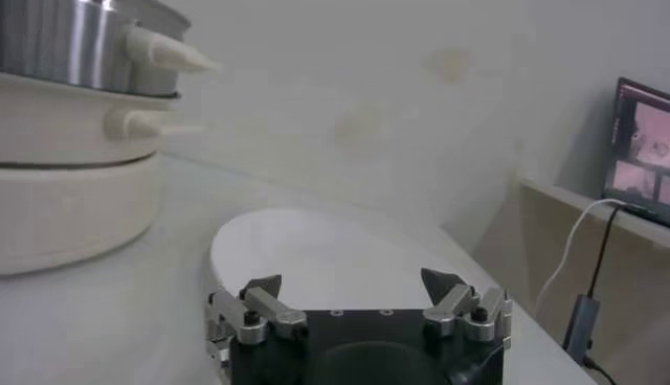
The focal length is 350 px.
Estimate the camera's range to the point at (504, 167).
0.755 m
Identify the one closer to the camera: the point at (481, 219) or the point at (87, 202).
The point at (87, 202)
What margin of depth does the point at (557, 84) have over the point at (138, 331)?
0.478 m
Find the real distance, not the image one, between the point at (138, 331) and the point at (87, 202).
0.110 m
What's the z-distance of the point at (177, 196) from the camera?
0.496 m
Distance of the point at (488, 318) from the lens?
0.151 m
Find the real distance, not the image one, between the point at (488, 318) and the point at (504, 167).
0.685 m
how far between the point at (481, 219) and the point at (557, 84)
0.326 m
